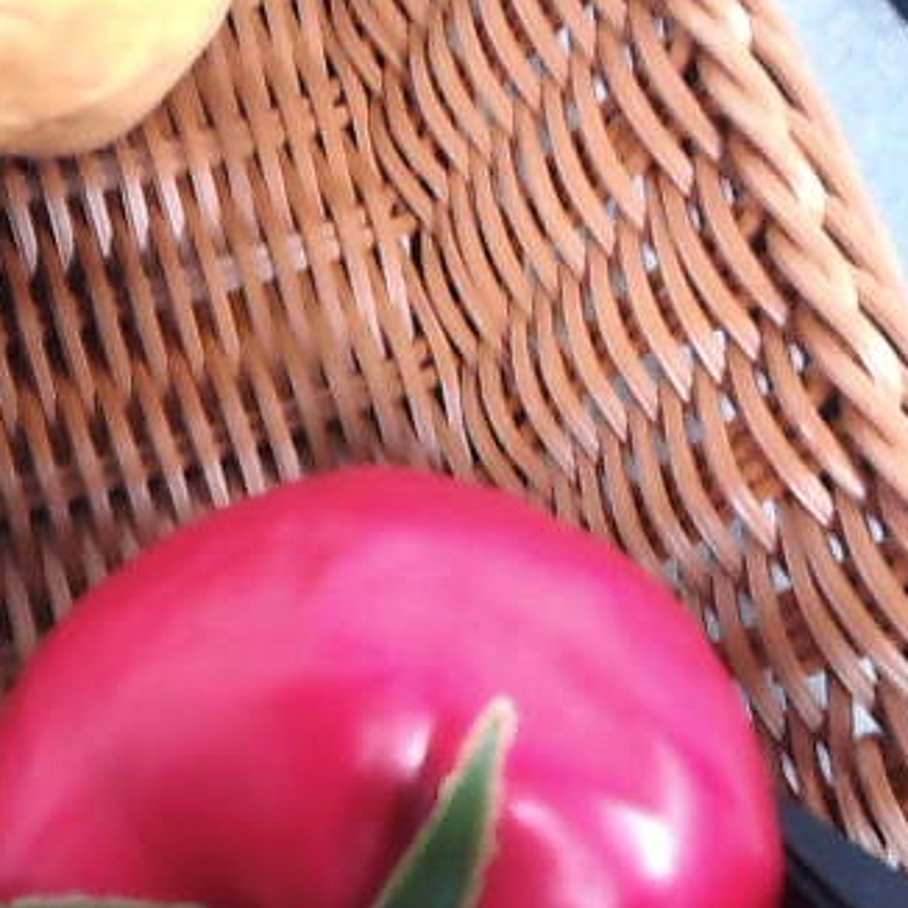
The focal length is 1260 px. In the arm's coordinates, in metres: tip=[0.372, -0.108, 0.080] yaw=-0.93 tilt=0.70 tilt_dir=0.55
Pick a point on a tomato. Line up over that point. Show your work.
Tomato: pixel (369, 789)
Where the gripper would land: (371, 815)
Offset right in the image: about -0.004 m
Offset up in the image: about -0.002 m
Image right, in the arm's axes = (cos(yaw), sin(yaw)) = (cos(-0.93), sin(-0.93)) = (0.598, -0.802)
Image up, in the arm's axes = (-sin(yaw), cos(yaw)) = (0.802, 0.598)
Move = offset right * image right + offset up * image up = -0.004 * (0.598, -0.802) + (-0.002) * (0.802, 0.598) = (-0.004, 0.002) m
Target = tip + move = (0.372, -0.108) + (-0.004, 0.002) = (0.368, -0.106) m
Distance to move = sqrt((-0.004)^2 + 0.002^2) = 0.004 m
Already lined up (within 0.02 m)? 0.004 < 0.02, so yes
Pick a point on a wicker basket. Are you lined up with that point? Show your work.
Wicker basket: pixel (678, 257)
Where the gripper would land: (371, 815)
Offset right in the image: about 0.036 m
Offset up in the image: about 0.064 m
Image right, in the arm's axes = (cos(yaw), sin(yaw)) = (cos(-0.93), sin(-0.93)) = (0.598, -0.802)
Image up, in the arm's axes = (-sin(yaw), cos(yaw)) = (0.802, 0.598)
Move = offset right * image right + offset up * image up = 0.036 * (0.598, -0.802) + 0.064 * (0.802, 0.598) = (0.073, 0.009) m
Target = tip + move = (0.372, -0.108) + (0.073, 0.009) = (0.445, -0.099) m
Distance to move = sqrt(0.073^2 + 0.009^2) = 0.074 m
Lined up (within 0.02 m)? 0.074 >= 0.02, so no
